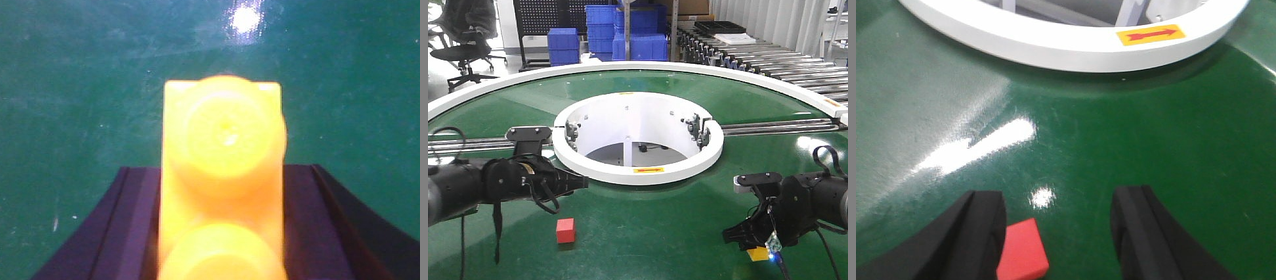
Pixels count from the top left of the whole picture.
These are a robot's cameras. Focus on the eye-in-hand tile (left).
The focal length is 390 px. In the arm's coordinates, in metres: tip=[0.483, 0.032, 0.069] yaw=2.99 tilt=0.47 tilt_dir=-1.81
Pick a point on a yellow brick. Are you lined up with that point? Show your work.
Yellow brick: pixel (223, 175)
Spot straight below the gripper: (219, 189)
Error right in the image ≈ -0.002 m
Error up in the image ≈ 0.009 m
Image right, in the arm's axes = (cos(yaw), sin(yaw)) = (cos(2.99), sin(2.99)) = (-0.989, 0.151)
Image up, in the arm's axes = (-sin(yaw), cos(yaw)) = (-0.151, -0.989)
Move = error right × image right + error up × image up = -0.002 × (-0.989, 0.151) + 0.009 × (-0.151, -0.989) = (0.001, -0.009) m
New position = tip + move = (0.483, 0.032) + (0.001, -0.009) = (0.484, 0.023) m
Length of the move = √(0.001² + (-0.009)²) = 0.009 m
Lined up (within 0.02 m)? 0.009 < 0.02, so yes
